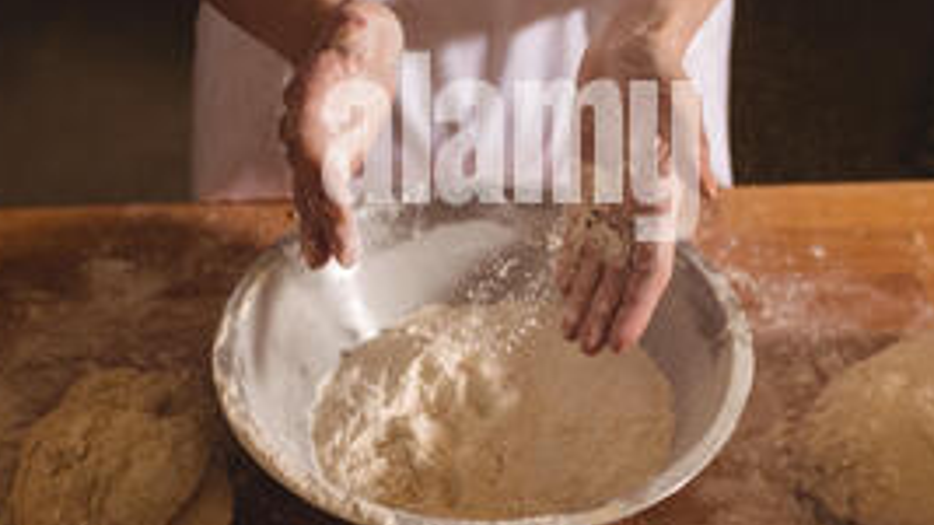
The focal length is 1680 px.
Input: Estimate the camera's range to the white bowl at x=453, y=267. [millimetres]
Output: The camera is 992 mm from the white bowl at x=453, y=267.
